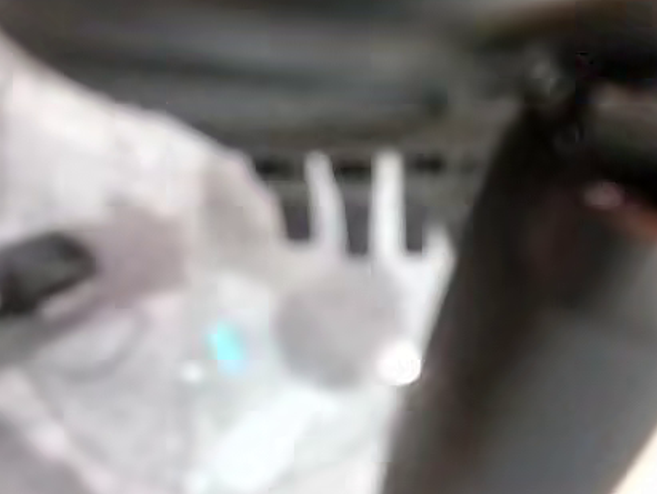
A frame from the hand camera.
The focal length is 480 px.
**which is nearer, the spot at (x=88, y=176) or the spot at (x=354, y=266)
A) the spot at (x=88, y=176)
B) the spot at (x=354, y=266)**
B)

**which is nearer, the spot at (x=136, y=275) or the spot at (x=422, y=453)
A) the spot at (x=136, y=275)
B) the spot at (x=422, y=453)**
B)

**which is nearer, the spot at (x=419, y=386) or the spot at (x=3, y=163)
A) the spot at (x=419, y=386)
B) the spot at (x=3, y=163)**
A)

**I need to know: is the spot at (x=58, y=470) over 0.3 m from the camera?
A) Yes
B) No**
A)

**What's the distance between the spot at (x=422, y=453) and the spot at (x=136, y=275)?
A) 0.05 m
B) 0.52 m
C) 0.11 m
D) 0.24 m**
B)

